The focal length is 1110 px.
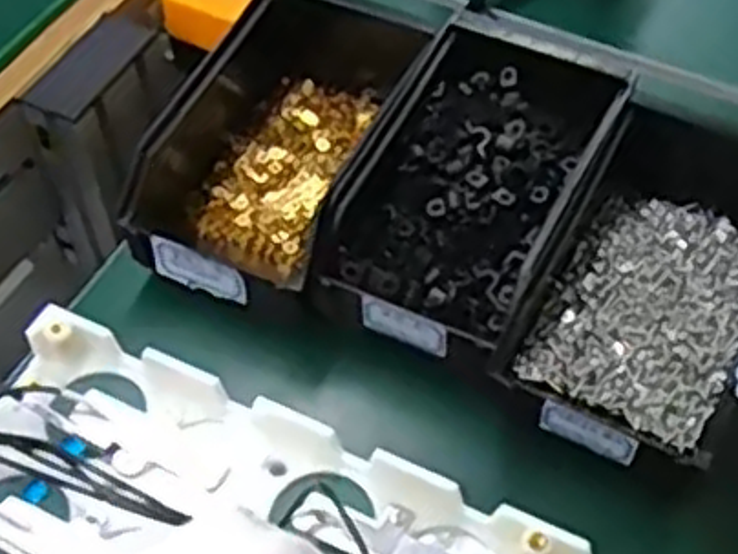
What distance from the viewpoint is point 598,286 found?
53.3 centimetres

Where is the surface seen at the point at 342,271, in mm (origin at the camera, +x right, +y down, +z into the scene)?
(-13, -3, 538)

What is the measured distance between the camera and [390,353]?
0.548 meters

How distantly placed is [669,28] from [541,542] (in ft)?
1.570

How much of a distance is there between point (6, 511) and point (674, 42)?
1.725ft

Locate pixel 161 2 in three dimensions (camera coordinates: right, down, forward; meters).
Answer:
(-0.127, -0.168, 0.682)

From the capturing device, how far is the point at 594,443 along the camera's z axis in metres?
0.490

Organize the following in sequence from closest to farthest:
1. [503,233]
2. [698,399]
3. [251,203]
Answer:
[698,399] < [503,233] < [251,203]

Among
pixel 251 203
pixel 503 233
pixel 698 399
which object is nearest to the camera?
pixel 698 399

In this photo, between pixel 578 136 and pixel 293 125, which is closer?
pixel 578 136

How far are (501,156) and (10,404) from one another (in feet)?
0.923

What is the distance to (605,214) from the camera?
574 millimetres

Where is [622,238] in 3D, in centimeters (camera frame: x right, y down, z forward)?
(12.7, -1.9, 55.2)

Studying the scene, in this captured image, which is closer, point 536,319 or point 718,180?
point 536,319

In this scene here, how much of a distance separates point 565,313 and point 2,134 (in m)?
0.329

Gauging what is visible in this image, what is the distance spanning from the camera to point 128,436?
36.6 cm

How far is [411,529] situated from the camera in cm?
34.5

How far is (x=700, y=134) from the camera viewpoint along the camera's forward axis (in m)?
0.568

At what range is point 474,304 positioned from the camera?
1.742 feet

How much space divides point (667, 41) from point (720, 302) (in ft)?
0.833

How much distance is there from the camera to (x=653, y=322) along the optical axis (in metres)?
0.519

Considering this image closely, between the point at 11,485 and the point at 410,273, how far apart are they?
0.808 feet

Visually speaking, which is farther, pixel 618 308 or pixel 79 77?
pixel 79 77
